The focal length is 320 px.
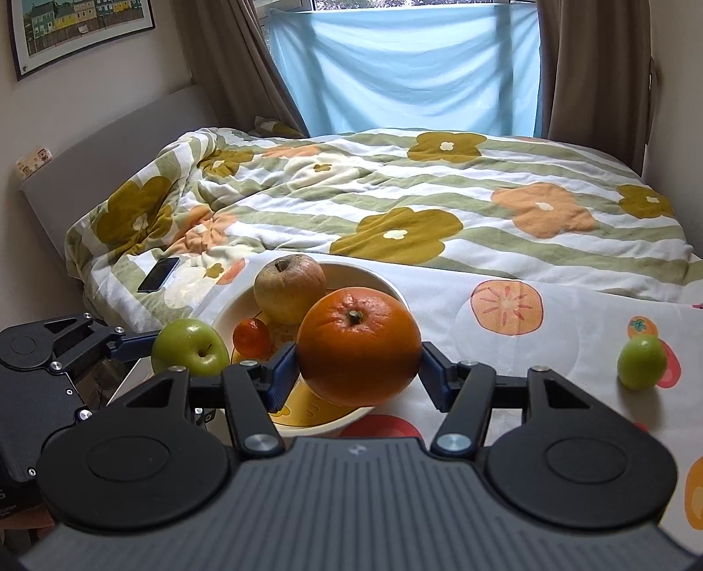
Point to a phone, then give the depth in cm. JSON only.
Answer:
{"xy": [158, 274], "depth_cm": 77.2}

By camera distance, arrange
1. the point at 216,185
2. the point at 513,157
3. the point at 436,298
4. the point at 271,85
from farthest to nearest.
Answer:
1. the point at 271,85
2. the point at 216,185
3. the point at 513,157
4. the point at 436,298

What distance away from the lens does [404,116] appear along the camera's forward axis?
4.740 feet

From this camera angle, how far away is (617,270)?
1.760ft

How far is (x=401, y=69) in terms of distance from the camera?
130.4cm

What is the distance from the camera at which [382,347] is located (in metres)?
0.11

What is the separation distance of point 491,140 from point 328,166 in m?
0.59

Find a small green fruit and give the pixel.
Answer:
(641, 362)

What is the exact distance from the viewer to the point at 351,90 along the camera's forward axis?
1439mm

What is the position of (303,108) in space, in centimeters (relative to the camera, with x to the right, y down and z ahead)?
(-27.3, -85.4, 156.6)

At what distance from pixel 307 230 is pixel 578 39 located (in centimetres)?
126.0

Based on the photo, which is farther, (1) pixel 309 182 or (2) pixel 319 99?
(2) pixel 319 99

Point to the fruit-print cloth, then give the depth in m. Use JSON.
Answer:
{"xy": [570, 325], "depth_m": 0.280}

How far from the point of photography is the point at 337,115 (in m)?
1.54

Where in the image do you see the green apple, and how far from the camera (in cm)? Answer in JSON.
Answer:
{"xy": [188, 346], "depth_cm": 17.5}

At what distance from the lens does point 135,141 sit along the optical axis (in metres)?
1.06

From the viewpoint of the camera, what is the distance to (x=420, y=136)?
115.7cm

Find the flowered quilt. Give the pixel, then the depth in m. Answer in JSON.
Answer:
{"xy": [396, 197], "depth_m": 0.890}

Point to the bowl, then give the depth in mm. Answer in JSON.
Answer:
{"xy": [369, 276], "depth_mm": 331}

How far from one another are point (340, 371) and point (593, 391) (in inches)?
10.06

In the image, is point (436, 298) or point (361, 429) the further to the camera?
point (436, 298)

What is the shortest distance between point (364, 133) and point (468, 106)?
538mm

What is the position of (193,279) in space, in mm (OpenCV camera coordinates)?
(-401, 22, 745)
